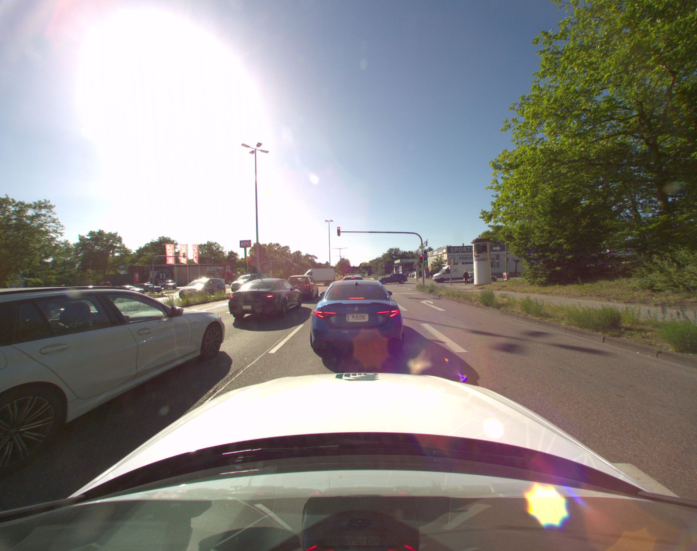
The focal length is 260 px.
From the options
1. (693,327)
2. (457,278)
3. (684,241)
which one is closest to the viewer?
(693,327)

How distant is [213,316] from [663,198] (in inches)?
720

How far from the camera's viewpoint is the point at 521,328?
729 centimetres

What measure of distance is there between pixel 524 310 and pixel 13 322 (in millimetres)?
11052

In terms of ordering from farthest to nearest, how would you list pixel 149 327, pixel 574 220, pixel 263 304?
pixel 574 220, pixel 263 304, pixel 149 327

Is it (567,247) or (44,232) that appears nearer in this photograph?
(567,247)

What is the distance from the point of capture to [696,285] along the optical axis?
335 inches

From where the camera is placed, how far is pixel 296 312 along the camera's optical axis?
10.9 meters

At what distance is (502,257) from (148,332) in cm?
6182

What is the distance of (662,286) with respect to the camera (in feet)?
30.2

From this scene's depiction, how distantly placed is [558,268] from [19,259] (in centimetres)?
3628

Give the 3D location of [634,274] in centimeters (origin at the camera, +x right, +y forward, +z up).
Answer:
(1102, 1023, -1)

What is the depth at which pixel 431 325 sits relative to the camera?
768 cm

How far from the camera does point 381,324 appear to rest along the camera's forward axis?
15.4 ft

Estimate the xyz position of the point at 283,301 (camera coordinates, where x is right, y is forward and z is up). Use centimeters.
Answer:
(-248, 924, -97)

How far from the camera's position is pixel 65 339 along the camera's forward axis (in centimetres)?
250

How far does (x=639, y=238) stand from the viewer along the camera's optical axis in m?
10.4

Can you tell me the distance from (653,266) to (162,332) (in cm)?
1496

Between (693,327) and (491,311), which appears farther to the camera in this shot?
(491,311)

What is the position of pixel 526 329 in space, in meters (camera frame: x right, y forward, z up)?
(4.73, 7.11, -1.49)

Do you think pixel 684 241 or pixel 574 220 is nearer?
pixel 684 241

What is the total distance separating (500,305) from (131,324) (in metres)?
11.3

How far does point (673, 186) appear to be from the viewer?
1051 centimetres
